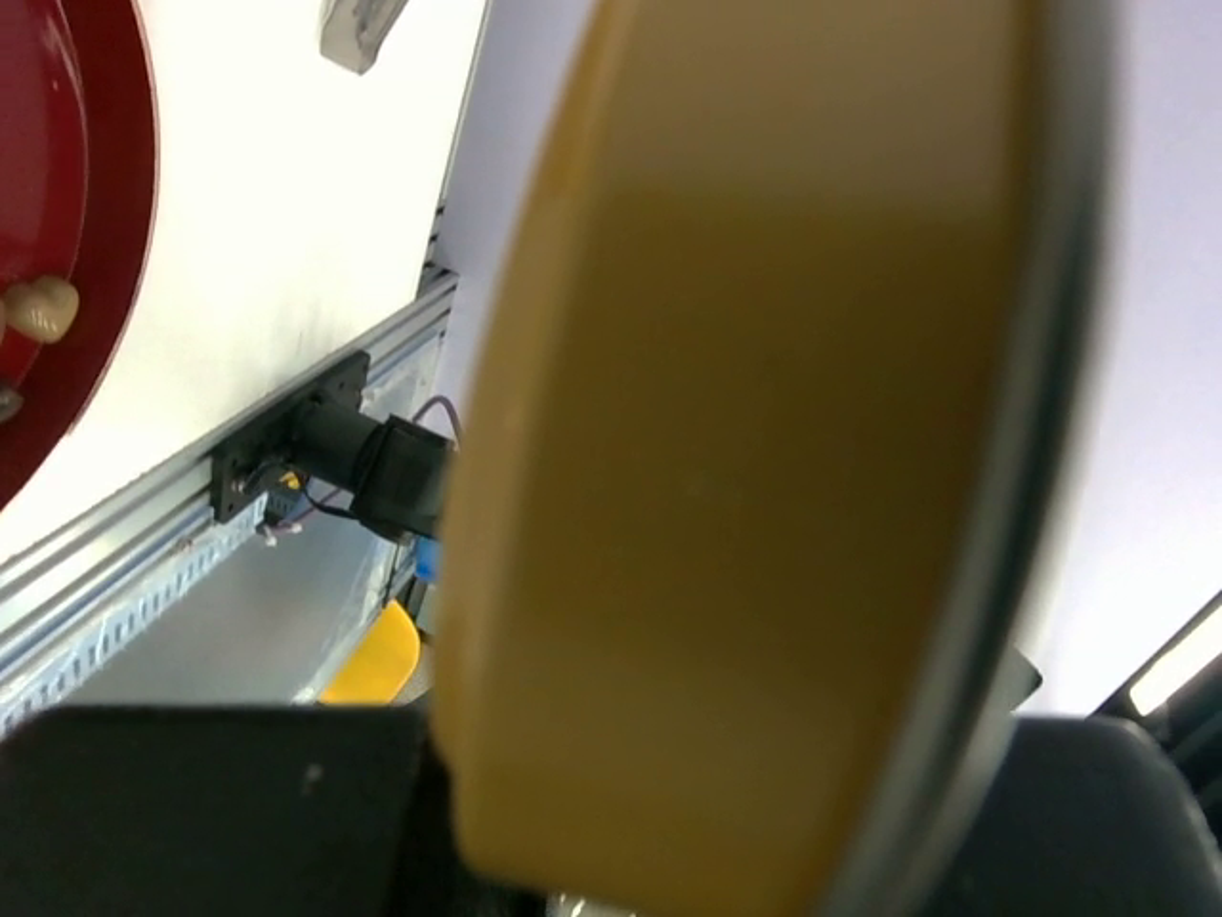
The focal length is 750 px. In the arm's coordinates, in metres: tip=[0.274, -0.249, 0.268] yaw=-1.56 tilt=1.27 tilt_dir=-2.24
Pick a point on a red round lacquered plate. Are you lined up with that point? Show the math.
Red round lacquered plate: pixel (79, 123)
Spot straight below the gripper: left of the image
Error right in the image ≈ 0.072 m
Error up in the image ≈ -0.137 m
Image right, in the arm's axes = (cos(yaw), sin(yaw)) = (cos(-1.56), sin(-1.56)) = (0.011, -1.000)
Image up, in the arm's axes = (-sin(yaw), cos(yaw)) = (1.000, 0.011)
Move = error right * image right + error up * image up = 0.072 * (0.011, -1.000) + (-0.137) * (1.000, 0.011) = (-0.136, -0.074) m
Goal = tip + move = (0.274, -0.249) + (-0.136, -0.074) = (0.138, -0.323) m
Length of the move = sqrt((-0.136)^2 + (-0.074)^2) = 0.155 m
Lined up (within 0.02 m)? 0.155 >= 0.02, so no
